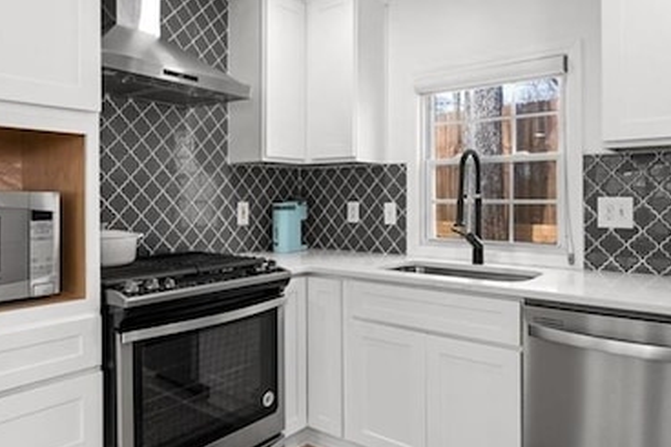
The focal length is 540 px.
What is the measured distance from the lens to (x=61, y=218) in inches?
74.0

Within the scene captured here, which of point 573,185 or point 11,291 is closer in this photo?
point 11,291

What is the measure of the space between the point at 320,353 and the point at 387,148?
1.24 metres

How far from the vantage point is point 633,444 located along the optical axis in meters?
1.83

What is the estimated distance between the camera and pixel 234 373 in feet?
7.44

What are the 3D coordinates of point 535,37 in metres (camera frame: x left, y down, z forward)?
(-0.98, -0.92, 2.63)

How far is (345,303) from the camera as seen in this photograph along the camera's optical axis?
2.60 m

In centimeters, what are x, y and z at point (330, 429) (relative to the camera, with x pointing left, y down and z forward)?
(2, 100, 268)

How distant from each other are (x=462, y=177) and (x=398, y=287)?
0.66m

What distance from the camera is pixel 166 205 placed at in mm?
2781

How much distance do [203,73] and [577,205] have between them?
1.85 m

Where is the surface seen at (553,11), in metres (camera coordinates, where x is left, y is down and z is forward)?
(-1.05, -1.02, 2.58)

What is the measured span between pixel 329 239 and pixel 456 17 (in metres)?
1.52

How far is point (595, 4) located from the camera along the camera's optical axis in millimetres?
2459

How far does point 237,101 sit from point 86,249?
4.69ft

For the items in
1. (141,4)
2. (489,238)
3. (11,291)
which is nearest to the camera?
(11,291)

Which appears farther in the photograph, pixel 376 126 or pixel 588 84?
pixel 376 126

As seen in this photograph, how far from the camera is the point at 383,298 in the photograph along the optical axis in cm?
246

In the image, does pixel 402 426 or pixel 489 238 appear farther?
pixel 489 238

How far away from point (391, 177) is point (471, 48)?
0.85 meters

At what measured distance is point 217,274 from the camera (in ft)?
7.07

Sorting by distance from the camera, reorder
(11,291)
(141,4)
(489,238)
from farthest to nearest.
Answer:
(489,238) > (141,4) > (11,291)

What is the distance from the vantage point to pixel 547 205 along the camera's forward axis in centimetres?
271
